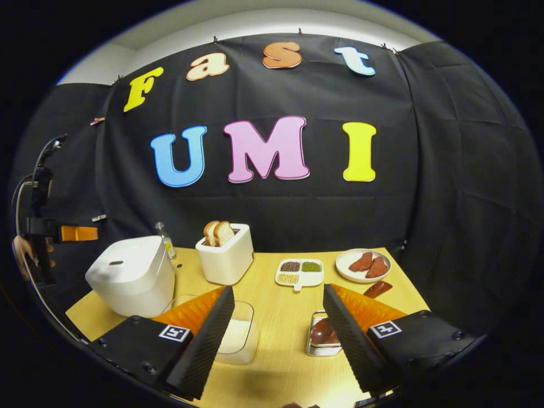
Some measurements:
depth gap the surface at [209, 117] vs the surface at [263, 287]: 19.1 centimeters
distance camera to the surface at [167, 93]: 65.2 centimeters
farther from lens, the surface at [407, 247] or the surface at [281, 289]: the surface at [407, 247]
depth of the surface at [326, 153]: 71.6 centimeters
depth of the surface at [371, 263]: 52.2 centimeters
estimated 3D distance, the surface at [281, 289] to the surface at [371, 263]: 31.8 centimeters
